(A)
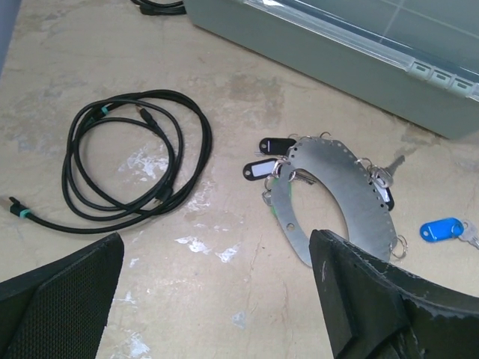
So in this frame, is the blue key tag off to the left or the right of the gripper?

right

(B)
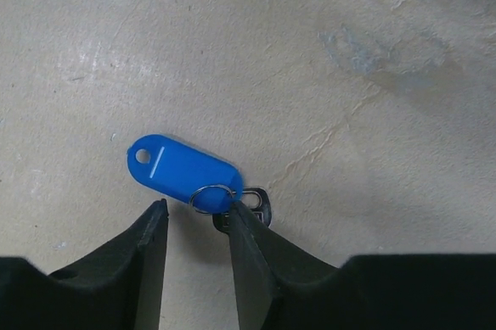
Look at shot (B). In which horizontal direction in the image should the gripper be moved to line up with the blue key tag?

left

